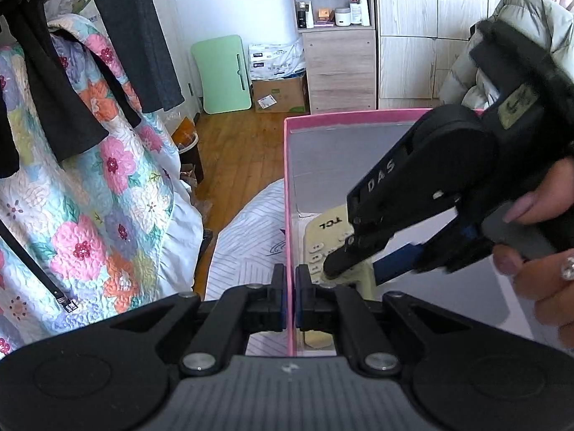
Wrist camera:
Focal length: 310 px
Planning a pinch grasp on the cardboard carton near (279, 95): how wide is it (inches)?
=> 9.4 in
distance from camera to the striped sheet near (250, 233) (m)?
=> 0.315 m
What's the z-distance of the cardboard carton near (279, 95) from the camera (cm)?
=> 206.3 cm
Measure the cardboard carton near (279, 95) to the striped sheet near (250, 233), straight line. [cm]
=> 190.0 cm
